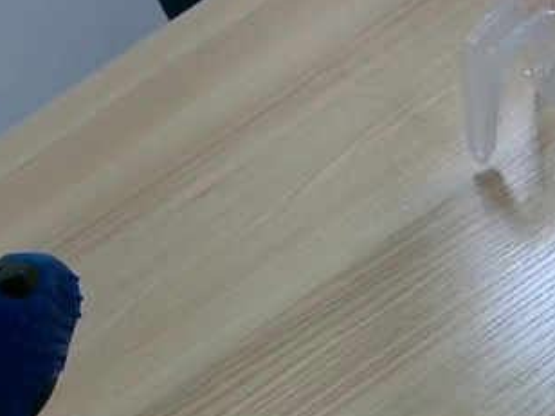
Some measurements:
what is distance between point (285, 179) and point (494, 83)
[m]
0.159
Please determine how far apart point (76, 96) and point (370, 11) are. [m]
0.294
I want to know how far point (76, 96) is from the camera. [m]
0.693
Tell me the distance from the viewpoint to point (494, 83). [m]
0.395
